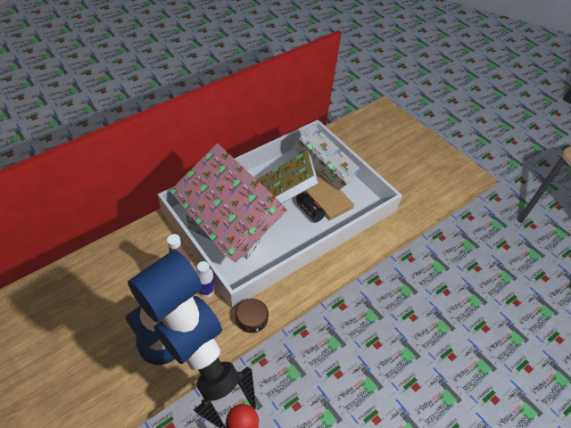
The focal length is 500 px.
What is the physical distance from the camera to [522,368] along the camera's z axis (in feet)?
6.61

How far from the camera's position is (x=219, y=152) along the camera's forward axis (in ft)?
4.67

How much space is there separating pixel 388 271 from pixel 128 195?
3.817 feet

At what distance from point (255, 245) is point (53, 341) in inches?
22.91

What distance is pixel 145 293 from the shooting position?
0.83 m

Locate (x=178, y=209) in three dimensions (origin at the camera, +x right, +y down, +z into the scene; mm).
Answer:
(-324, -15, 1513)

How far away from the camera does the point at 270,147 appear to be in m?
1.62

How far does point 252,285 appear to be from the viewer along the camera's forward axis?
4.278ft

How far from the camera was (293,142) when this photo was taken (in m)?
1.68

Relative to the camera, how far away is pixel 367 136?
69.68 inches

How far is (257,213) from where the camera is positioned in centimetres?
128.2

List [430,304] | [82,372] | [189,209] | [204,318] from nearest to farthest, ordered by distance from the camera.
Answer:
[204,318] → [82,372] → [189,209] → [430,304]

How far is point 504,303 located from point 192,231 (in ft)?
4.74

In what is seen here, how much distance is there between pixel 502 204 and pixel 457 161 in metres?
0.97

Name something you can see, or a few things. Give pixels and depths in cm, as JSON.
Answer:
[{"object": "bottle", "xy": [310, 207], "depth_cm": 149.5}, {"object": "box", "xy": [227, 202], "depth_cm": 133.4}, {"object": "book", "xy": [291, 177], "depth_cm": 143.6}, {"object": "can", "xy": [252, 316], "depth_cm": 127.4}]

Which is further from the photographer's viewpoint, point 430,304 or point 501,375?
point 430,304

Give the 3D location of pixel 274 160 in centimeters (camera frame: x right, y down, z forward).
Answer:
(-3.7, -17.9, 166.7)

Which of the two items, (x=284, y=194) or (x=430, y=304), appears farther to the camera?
(x=430, y=304)
